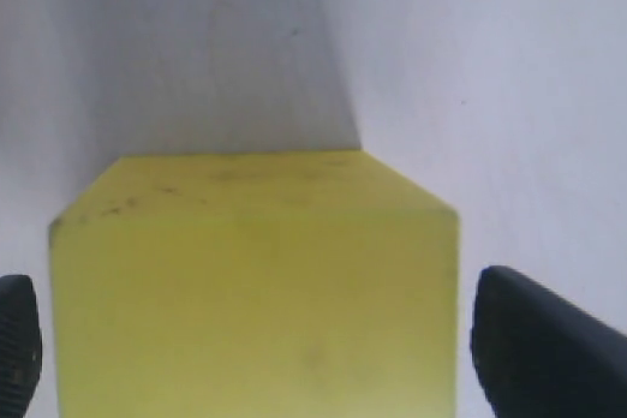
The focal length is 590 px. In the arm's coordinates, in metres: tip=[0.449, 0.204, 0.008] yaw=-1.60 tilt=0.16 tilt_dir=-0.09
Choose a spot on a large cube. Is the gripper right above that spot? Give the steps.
Large cube: pixel (255, 305)
Spot straight below the gripper: (256, 315)
Error right in the image ≈ -0.002 m
Error up in the image ≈ 0.018 m
Image right, in the arm's axes = (cos(yaw), sin(yaw)) = (cos(-1.60), sin(-1.60)) = (-0.029, -1.000)
Image up, in the arm's axes = (-sin(yaw), cos(yaw)) = (1.000, -0.029)
Move = error right × image right + error up × image up = -0.002 × (-0.029, -1.000) + 0.018 × (1.000, -0.029) = (0.018, 0.001) m
Goal = tip + move = (0.449, 0.204) + (0.018, 0.001) = (0.467, 0.205) m
Distance to move = √(0.018² + 0.001²) = 0.018 m
Lined up (within 0.02 m)? 0.018 < 0.02, so yes
